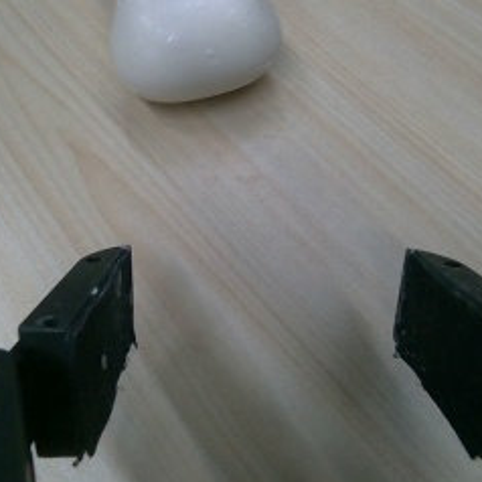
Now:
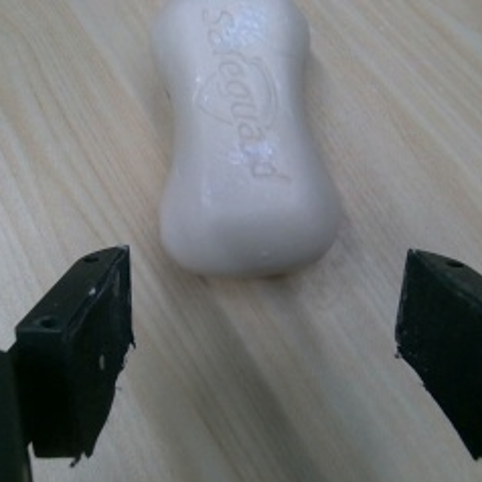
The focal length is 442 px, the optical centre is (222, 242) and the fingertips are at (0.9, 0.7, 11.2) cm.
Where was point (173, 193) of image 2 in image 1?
[118, 24]
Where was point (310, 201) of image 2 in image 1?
[250, 11]
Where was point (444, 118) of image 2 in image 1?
out of view
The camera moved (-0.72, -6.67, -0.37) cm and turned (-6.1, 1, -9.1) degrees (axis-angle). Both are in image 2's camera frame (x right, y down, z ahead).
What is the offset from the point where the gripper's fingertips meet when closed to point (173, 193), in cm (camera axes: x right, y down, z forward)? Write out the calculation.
In image 1: (118, 24)
Lens distortion: small
With the camera's turn undone = (118, 24) rotated by (6.1, -1, 9.1) degrees = (145, -55)
Shift in y = -55 - 193 = -248 px
Pixels from centre = -55 - 242 = -297 px
Depth = (focal length × move down - pixels from centre × move ahead) / shift = (442 × (-6.67) - (-297) × (-0.37)) / (-248) = (-2948.14 - 109.89) / (-248) = -3058.03 / (-248) = 12.3 cm
Right of the camera = (x - centre x) × depth / focal length = (173 - 222) × 12.3 / 442 = -1.4 cm
Down from the camera = (y - centre y) × depth / focal length = (193 - 242) × 12.3 / 442 = -1.4 cm
Offset = (right, down, depth) - fingertips = (-1.4, -1.4, 12.3) - (0.9, 0.7, 11.2) = (-2.3, -2.1, 1.1) cm
Between the fingers? no
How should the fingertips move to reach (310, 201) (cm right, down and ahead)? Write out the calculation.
In image 1: (250, 11)
Lens distortion: small
With the camera's turn undone = (250, 11) rotated by (6.1, -1, 9.1) degrees = (286, -45)
Shift in y = -45 - 201 = -246 px
Pixels from centre = -45 - 242 = -287 px
Depth = (focal length × move down - pixels from centre × move ahead) / shift = (442 × (-6.67) - (-287) × (-0.37)) / (-246) = (-2948.14 - 106.19) / (-246) = -3054.33 / (-246) = 12.4 cm
Right of the camera = (x - centre x) × depth / focal length = (310 - 222) × 12.4 / 442 = 2.5 cm
Down from the camera = (y - centre y) × depth / focal length = (201 - 242) × 12.4 / 442 = -1.2 cm
Offset = (right, down, depth) - fingertips = (2.5, -1.2, 12.4) - (0.9, 0.7, 11.2) = (1.6, -1.9, 1.2) cm
Between the fingers? no
